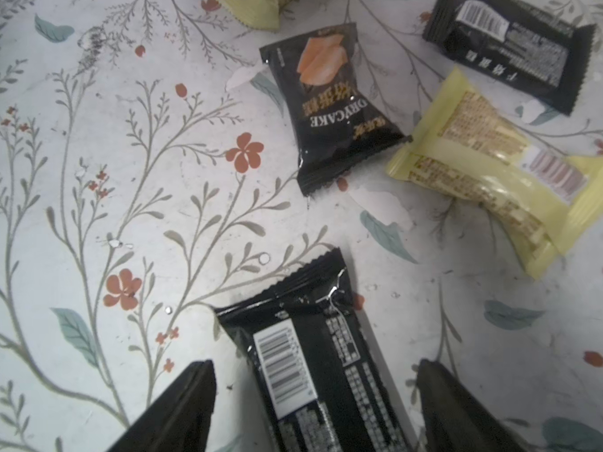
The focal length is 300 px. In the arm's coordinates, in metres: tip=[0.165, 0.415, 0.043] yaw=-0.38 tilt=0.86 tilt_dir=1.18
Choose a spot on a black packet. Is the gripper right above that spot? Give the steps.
Black packet: pixel (343, 130)
Where the gripper would land: (316, 375)
Gap right in the image ≈ 0.012 m
Gap up in the image ≈ 0.095 m
Image right, in the arm's axes = (cos(yaw), sin(yaw)) = (cos(-0.38), sin(-0.38)) = (0.929, -0.371)
Image up, in the arm's axes = (-sin(yaw), cos(yaw)) = (0.371, 0.929)
Move = gap right × image right + gap up × image up = 0.012 × (0.929, -0.371) + 0.095 × (0.371, 0.929) = (0.046, 0.084) m
Target = tip + move = (0.165, 0.415) + (0.046, 0.084) = (0.211, 0.499) m
Length of the move = √(0.046² + 0.084²) = 0.096 m
Lined up (within 0.02 m)? 0.096 ≥ 0.02, so no
